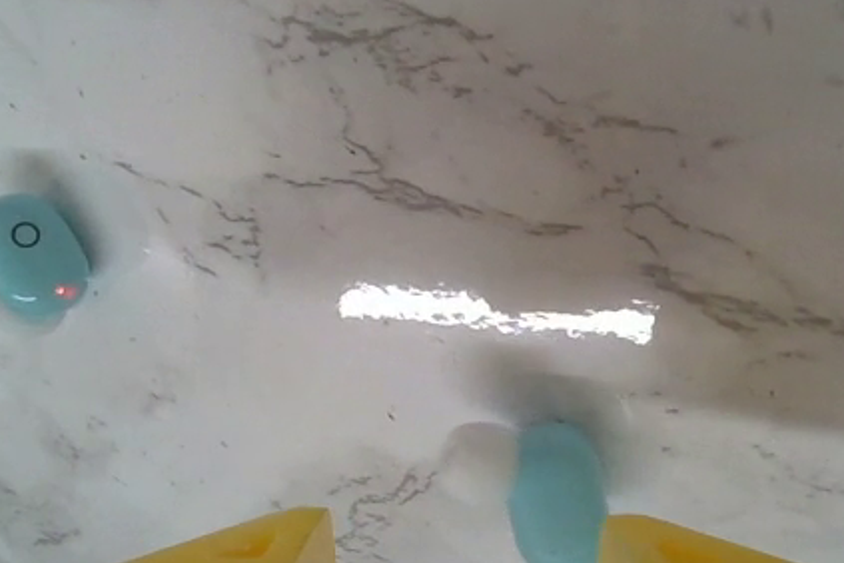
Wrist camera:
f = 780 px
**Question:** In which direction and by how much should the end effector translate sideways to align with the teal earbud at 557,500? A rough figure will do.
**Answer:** Roughly 12 mm to the right for the teal earbud at 557,500.

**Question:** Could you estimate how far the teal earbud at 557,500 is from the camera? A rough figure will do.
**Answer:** Estimated at 108 mm.

